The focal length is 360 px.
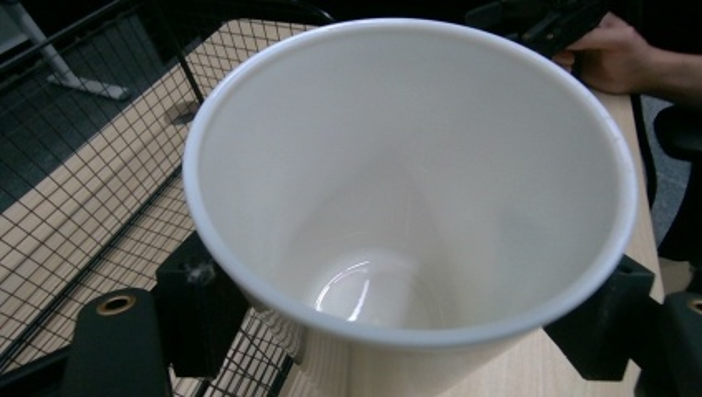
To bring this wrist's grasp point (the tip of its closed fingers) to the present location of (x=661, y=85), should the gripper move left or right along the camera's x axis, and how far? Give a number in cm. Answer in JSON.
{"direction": "right", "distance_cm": 33.0}

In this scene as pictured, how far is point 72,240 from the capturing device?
1.127 feet

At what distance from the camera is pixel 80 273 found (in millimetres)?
312

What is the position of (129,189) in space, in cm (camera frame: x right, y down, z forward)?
(-23.6, -1.0, 38.1)

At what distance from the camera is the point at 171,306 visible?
0.068 metres

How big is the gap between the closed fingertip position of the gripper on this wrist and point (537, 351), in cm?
21.1

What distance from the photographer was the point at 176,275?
66mm

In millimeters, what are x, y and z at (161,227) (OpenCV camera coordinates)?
(-183, 28, 344)

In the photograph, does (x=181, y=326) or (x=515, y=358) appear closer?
(x=181, y=326)

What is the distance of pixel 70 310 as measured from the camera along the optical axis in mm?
296

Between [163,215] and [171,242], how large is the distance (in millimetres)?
36

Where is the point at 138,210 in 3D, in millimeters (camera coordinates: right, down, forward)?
(-210, 12, 352)

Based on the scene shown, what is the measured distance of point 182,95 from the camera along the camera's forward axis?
48.4cm

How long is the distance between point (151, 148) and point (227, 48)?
0.223 metres

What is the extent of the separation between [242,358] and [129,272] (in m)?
0.138

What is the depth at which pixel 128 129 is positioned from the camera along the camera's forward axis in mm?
446

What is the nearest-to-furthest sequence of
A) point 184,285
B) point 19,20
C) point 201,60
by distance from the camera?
1. point 184,285
2. point 201,60
3. point 19,20

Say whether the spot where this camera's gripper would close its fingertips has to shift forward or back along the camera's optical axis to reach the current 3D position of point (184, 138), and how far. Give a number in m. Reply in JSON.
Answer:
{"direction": "forward", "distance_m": 0.313}

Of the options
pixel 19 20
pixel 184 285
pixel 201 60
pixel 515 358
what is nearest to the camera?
pixel 184 285

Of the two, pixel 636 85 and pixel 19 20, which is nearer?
pixel 636 85

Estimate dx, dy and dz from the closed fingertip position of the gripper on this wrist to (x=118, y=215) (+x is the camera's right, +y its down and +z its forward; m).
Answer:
(-0.244, 0.010, 0.246)

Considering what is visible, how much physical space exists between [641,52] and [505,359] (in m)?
0.349

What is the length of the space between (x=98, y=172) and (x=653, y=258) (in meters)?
0.543

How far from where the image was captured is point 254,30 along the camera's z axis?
0.589m

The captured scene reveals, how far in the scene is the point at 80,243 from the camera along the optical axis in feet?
1.116

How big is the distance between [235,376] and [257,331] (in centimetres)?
3.3

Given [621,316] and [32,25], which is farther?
[32,25]
